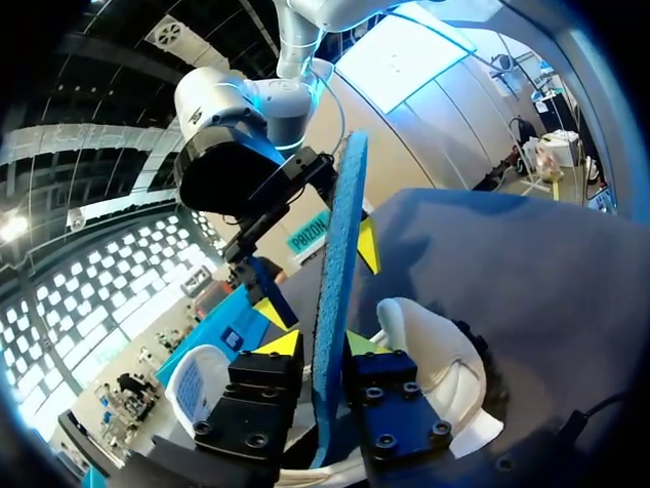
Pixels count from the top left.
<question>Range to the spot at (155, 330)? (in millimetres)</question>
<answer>4295 mm</answer>
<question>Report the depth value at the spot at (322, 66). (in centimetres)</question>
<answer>48.7 cm</answer>
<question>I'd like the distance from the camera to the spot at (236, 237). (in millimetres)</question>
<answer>193 mm</answer>
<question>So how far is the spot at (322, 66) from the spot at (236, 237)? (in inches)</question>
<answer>23.9 in</answer>
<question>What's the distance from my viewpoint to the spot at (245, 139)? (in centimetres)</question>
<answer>13.9 cm</answer>
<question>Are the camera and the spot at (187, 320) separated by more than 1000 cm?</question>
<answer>no</answer>
